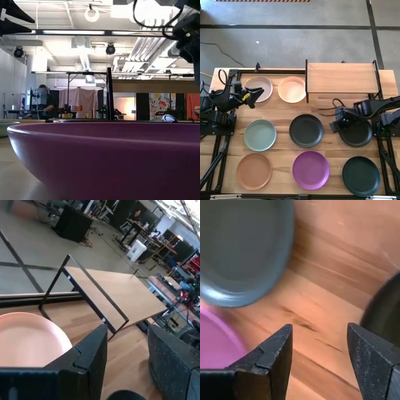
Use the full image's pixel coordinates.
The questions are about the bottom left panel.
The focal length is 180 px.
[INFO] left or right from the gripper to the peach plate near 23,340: Left
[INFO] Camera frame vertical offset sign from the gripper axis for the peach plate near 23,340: Down
